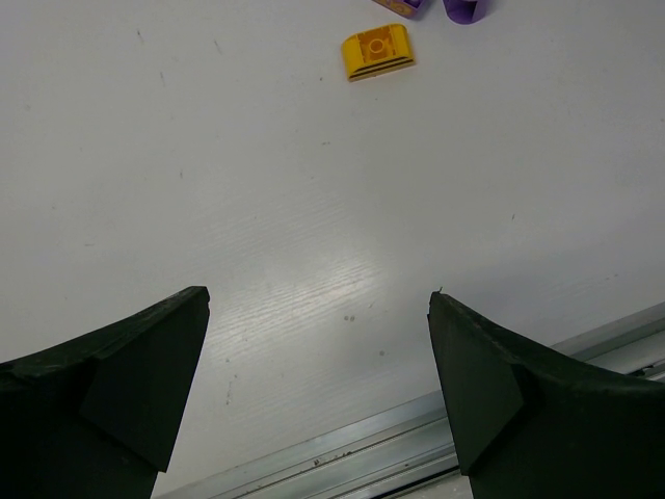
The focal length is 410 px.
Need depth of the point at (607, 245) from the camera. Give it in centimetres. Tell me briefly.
In this image, the depth of the point at (607, 245) is roughly 33.2 cm.

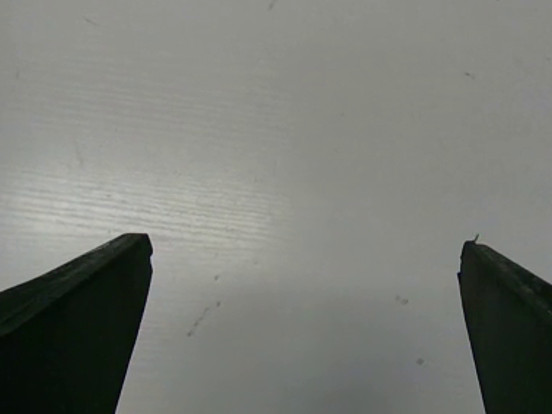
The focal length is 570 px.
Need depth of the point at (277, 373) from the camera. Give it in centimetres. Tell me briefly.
In this image, the depth of the point at (277, 373) is roughly 35.5 cm.

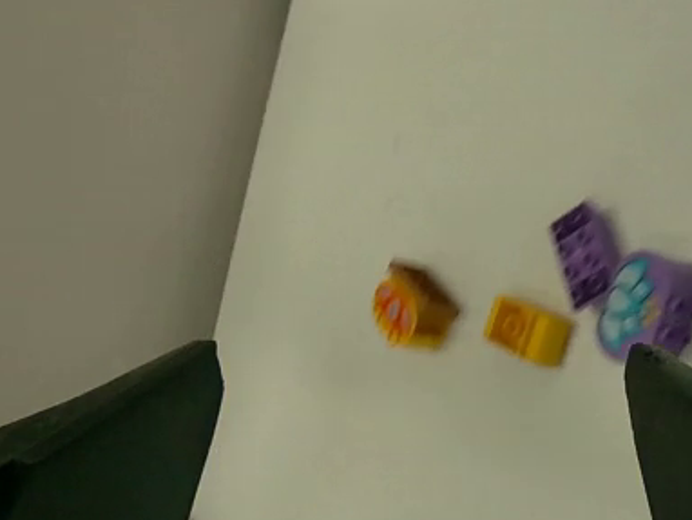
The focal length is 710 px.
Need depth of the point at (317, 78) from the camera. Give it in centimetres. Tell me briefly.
In this image, the depth of the point at (317, 78) is roughly 80.8 cm.

